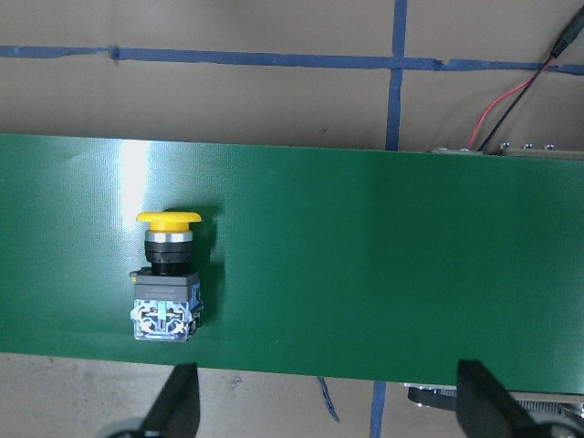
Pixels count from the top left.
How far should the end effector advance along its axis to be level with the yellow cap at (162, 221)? 4.4 inches
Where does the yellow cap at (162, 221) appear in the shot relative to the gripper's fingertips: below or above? above
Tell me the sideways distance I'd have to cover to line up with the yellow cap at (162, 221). 3.7 inches to the left
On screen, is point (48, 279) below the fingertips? no
